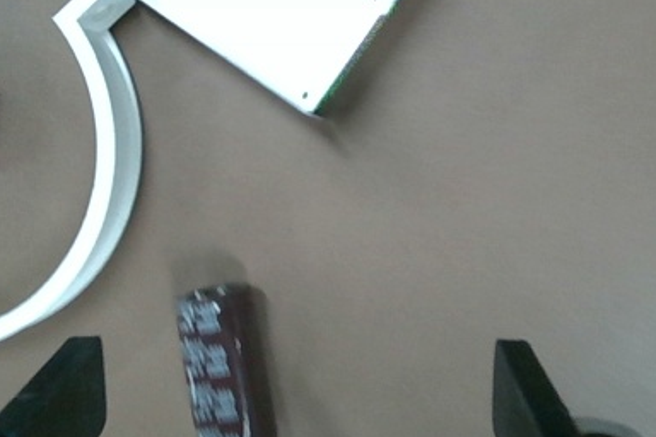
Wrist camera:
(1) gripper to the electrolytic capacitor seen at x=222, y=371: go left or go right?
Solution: Left
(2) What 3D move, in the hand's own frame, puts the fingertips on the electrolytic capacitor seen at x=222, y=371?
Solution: 3.3 cm to the left; 3.6 cm down; 7.7 cm forward
